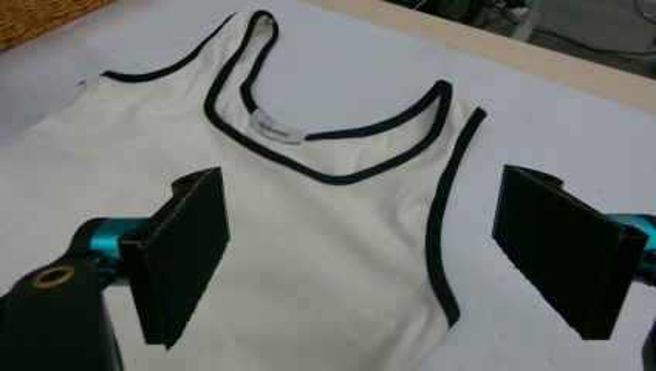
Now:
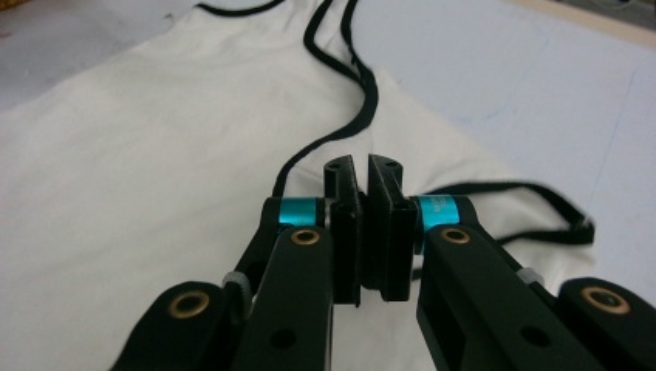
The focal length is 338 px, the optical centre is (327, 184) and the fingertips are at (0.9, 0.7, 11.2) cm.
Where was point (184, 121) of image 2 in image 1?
[72, 203]
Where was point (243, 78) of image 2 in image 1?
[138, 150]
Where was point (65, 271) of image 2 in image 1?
out of view
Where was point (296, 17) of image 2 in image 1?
[201, 77]
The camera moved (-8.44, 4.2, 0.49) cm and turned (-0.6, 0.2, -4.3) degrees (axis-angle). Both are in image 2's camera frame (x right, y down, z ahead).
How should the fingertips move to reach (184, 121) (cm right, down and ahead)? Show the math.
Same point in image 1: (72, 203)
Lens distortion: small
With the camera's turn undone = (72, 203) rotated by (0.6, -0.2, 4.3) degrees = (70, 180)
Parallax in x = 70 - 184 = -114 px
Pixels from centre = 70 - 327 = -257 px
Depth = (focal length * move right - pixels from centre * move ahead) / parallax = (338 * (-8.44) - (-257) * 0.49) / (-114) = (-2852.72 - (-125.93)) / (-114) = -2726.79 / (-114) = 23.9 cm
Right of the camera = (x - centre x) * depth / focal length = (184 - 327) * 23.9 / 338 = -10.1 cm
Down from the camera = (y - centre y) * depth / focal length = (121 - 184) * 23.9 / 338 = -4.5 cm
From the fingertips = (right, down, depth) - fingertips = (-10.1, -4.5, 23.9) - (0.9, 0.7, 11.2) = (-11.0, -5.2, 12.7) cm
Would the fingertips close on that exact spot? no
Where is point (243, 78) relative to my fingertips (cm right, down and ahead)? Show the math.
Same point in image 1: (138, 150)
Lens distortion: small
With the camera's turn undone = (138, 150) rotated by (0.6, -0.2, 4.3) degrees = (139, 132)
Parallax in x = 139 - 243 = -104 px
Pixels from centre = 139 - 327 = -188 px
Depth = (focal length * move right - pixels from centre * move ahead) / parallax = (338 * (-8.44) - (-188) * 0.49) / (-104) = (-2852.72 - (-92.12)) / (-104) = -2760.6 / (-104) = 26.5 cm
Right of the camera = (x - centre x) * depth / focal length = (243 - 327) * 26.5 / 338 = -6.6 cm
Down from the camera = (y - centre y) * depth / focal length = (78 - 184) * 26.5 / 338 = -8.3 cm
From the fingertips = (right, down, depth) - fingertips = (-6.6, -8.3, 26.5) - (0.9, 0.7, 11.2) = (-7.5, -9.0, 15.3) cm
Would the fingertips close on that exact spot? no
